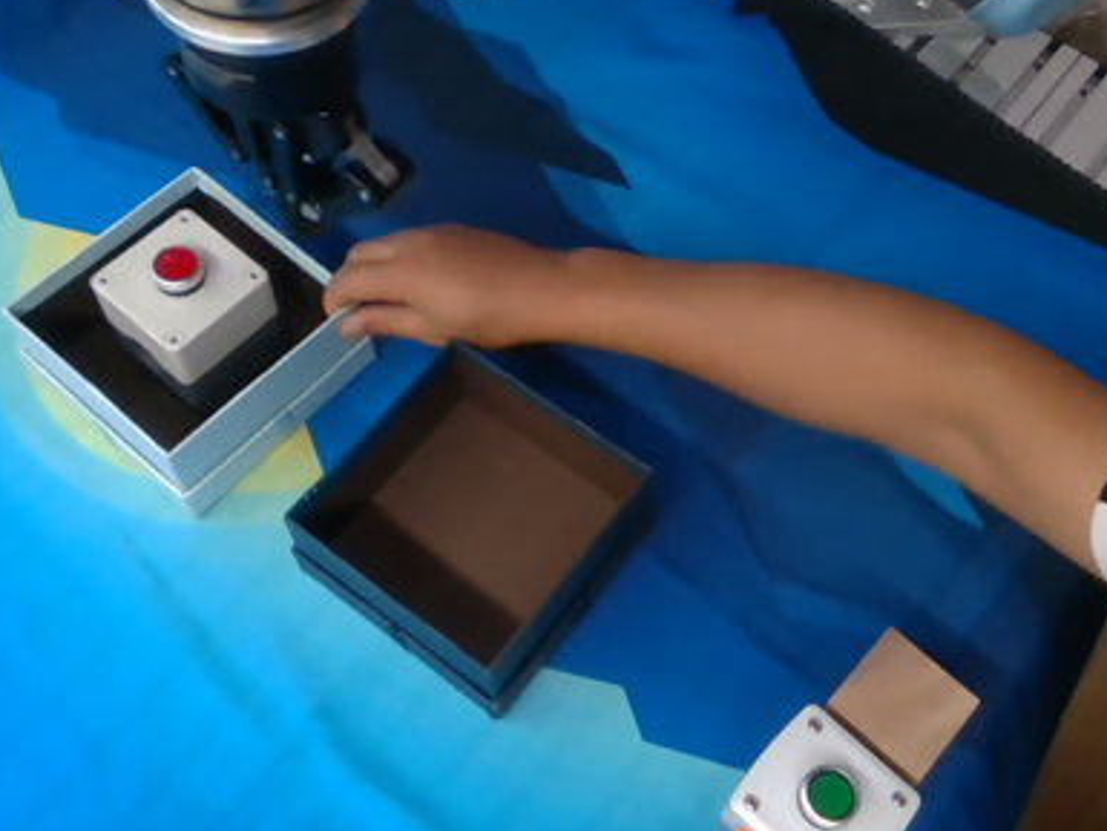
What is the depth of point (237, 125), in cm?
58.2
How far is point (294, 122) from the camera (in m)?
0.559
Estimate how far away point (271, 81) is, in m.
0.511
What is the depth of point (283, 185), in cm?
62.1
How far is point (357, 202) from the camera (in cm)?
57.7
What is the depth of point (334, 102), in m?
0.539
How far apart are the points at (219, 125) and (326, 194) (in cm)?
6.1
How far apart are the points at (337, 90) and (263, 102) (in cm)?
3.2
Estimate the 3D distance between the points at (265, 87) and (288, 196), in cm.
11.0
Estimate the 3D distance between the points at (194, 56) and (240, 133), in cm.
7.9
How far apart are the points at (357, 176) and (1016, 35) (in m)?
0.530
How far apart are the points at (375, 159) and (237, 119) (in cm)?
6.4
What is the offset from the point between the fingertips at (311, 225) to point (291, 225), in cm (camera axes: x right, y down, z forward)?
-0.7, 0.1, -1.3
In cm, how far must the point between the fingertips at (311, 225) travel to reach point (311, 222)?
2.1
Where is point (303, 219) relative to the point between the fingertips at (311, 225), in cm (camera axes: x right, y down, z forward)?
0.1, -0.1, -2.4
